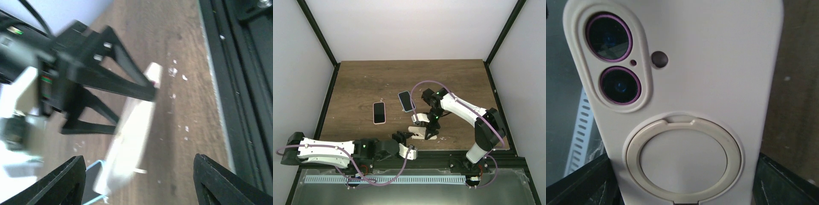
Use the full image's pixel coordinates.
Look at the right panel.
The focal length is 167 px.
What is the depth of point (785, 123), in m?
0.17
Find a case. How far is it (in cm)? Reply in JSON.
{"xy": [687, 85], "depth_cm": 6.4}
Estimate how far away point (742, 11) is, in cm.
5.4
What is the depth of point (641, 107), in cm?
6.7
